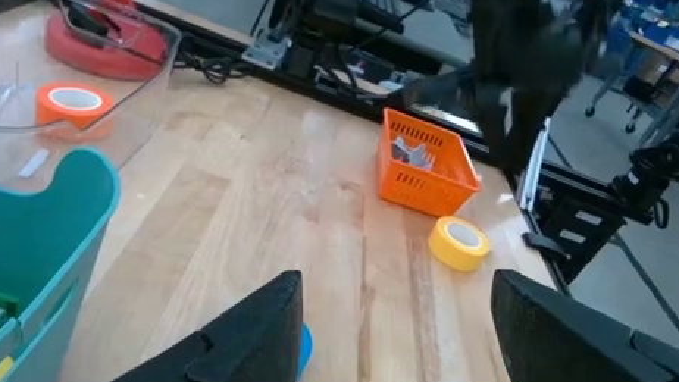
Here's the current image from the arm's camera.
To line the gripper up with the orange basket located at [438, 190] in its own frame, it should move 8 centimetres to the right and 11 centimetres down.
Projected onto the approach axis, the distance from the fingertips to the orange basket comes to 40 centimetres.
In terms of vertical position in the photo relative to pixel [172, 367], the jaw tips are further up.
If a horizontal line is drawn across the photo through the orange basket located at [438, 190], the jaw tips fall below it.
